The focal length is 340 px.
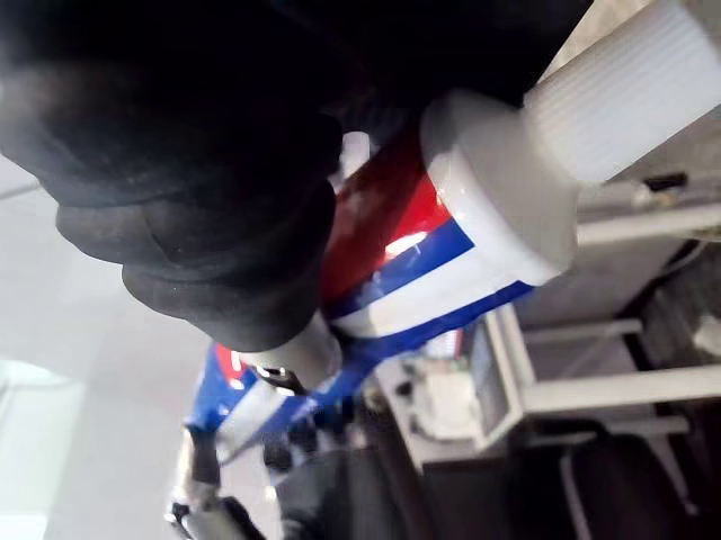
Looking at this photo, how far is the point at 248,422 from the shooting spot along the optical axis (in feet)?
0.527

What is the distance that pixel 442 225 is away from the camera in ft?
0.275

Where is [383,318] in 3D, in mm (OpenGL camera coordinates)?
(10, -11, -107)

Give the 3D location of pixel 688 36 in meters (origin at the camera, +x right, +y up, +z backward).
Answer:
(0.073, 0.054, -0.070)

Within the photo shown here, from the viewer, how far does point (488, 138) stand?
7.8cm

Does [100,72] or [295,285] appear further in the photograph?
[295,285]

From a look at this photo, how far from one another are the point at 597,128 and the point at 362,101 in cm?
5.5

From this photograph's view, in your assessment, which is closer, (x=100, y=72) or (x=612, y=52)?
(x=100, y=72)

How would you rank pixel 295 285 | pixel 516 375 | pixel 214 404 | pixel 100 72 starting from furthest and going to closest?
1. pixel 516 375
2. pixel 214 404
3. pixel 295 285
4. pixel 100 72

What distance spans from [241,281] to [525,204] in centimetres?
6.6

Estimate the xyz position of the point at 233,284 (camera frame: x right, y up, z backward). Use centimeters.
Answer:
(-2.3, 0.0, -6.5)

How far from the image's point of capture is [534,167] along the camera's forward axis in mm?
82

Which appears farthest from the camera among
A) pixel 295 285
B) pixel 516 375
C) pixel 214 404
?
pixel 516 375

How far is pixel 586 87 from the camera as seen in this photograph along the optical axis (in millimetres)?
78

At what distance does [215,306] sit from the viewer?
0.221 ft

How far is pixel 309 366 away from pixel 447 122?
7.2cm

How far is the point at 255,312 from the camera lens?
71 mm

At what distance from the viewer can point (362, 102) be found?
0.082 m

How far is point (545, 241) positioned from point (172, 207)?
79 millimetres

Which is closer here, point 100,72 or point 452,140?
point 100,72

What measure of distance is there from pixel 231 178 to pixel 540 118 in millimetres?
75

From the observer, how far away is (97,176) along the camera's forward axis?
0.149ft

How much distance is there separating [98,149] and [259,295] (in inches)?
1.38
